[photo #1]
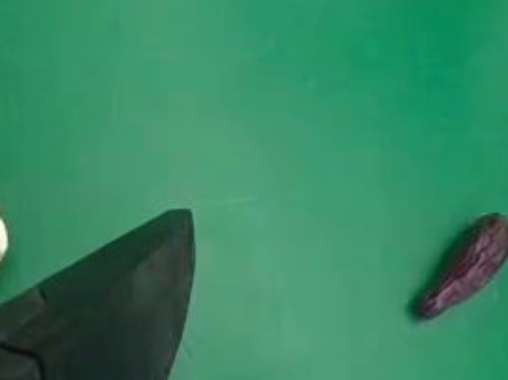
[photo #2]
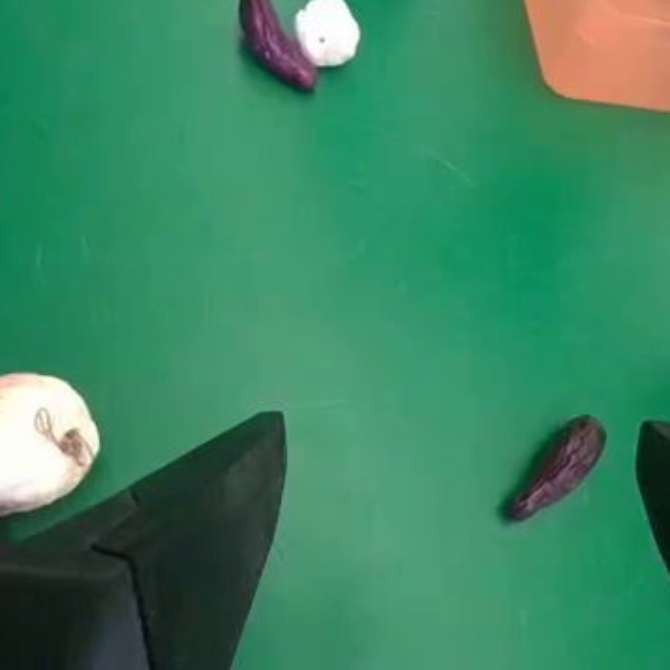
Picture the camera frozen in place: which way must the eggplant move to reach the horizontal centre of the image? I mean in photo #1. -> left
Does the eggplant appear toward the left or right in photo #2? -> right
